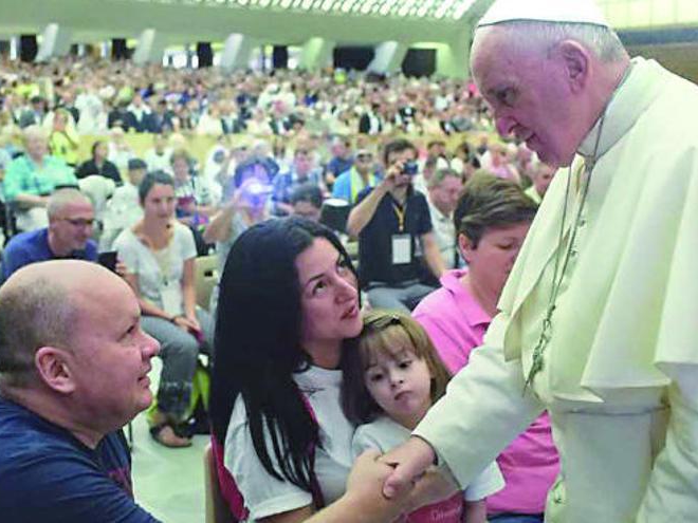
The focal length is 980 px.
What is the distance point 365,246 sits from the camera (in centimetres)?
596

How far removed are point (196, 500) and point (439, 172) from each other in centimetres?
312

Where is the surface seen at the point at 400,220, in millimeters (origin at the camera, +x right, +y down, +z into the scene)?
(310, -250, 5956)

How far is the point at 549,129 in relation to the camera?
155 centimetres

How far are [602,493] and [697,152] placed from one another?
1.82 feet

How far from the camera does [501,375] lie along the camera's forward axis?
6.06ft

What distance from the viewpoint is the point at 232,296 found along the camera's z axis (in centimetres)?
206

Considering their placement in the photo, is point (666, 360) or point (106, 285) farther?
point (106, 285)

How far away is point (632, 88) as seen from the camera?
155 cm

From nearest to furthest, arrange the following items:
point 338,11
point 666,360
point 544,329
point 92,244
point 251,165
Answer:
point 666,360
point 544,329
point 92,244
point 251,165
point 338,11

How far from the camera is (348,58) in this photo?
1473 inches

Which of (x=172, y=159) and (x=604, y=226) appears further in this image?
(x=172, y=159)

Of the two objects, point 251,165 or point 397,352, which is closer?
point 397,352

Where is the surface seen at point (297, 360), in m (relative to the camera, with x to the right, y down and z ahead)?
(-0.11, 0.21, 2.09)

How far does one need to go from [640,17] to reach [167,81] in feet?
42.9

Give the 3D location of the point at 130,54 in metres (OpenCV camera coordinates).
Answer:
(-7.90, -7.50, 35.62)

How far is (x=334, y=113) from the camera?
22.8 meters

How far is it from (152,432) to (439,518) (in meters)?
3.26

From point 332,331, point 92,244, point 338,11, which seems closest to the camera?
point 332,331

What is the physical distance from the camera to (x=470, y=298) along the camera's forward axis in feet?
9.06

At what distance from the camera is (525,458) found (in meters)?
2.49

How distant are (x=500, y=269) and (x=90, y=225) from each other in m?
2.71

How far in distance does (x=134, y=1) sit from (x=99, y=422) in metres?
30.1
